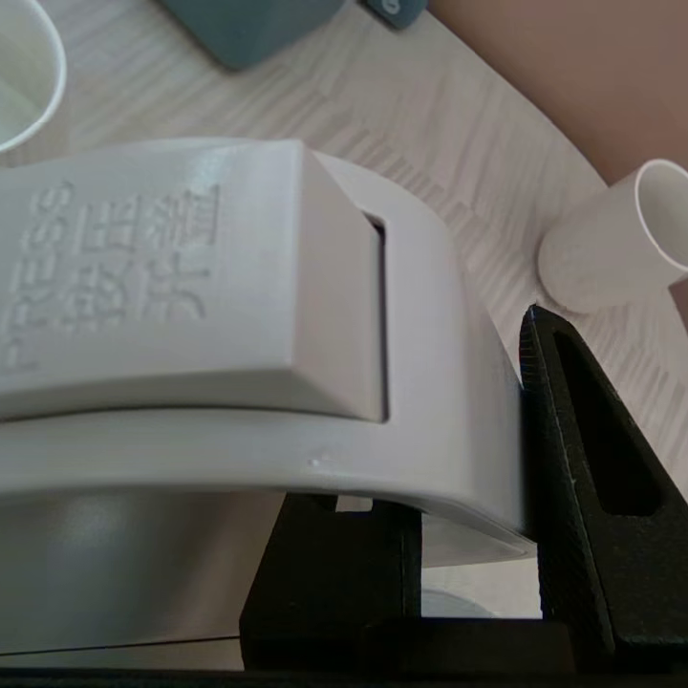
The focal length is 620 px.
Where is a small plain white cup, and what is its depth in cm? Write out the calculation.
Position in the image: (632, 242)
Edge pixels: (596, 197), (657, 289)
Size in the image = √((657 - 596)² + (289 - 197)²) = 110 px
Real size ≈ 7.1 cm
Distance = focal length × real size / size in the image = 620 × 7.1 / 110 = 40.0 cm
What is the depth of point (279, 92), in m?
0.387
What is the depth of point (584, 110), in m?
0.497
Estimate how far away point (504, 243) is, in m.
0.442
